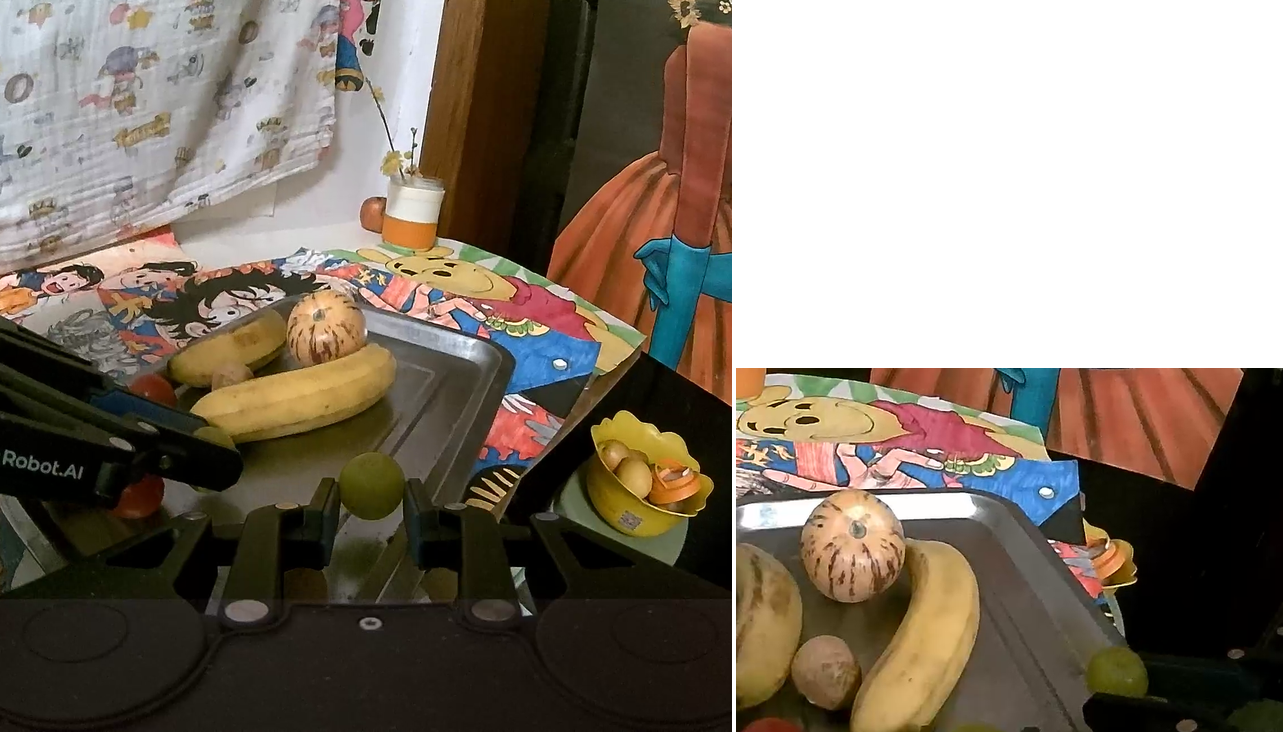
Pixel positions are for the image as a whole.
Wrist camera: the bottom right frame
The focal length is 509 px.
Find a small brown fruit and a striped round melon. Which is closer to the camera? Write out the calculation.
Small brown fruit: at (827, 670), depth ≈ 18.6 cm
Striped round melon: at (852, 543), depth ≈ 22.3 cm
Comparison: 18.6 < 22.3
Answer: small brown fruit
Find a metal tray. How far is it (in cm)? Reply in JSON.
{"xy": [1029, 588], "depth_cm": 28.7}
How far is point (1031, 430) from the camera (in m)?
0.56
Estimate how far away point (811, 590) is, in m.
0.25
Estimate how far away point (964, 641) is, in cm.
20.7
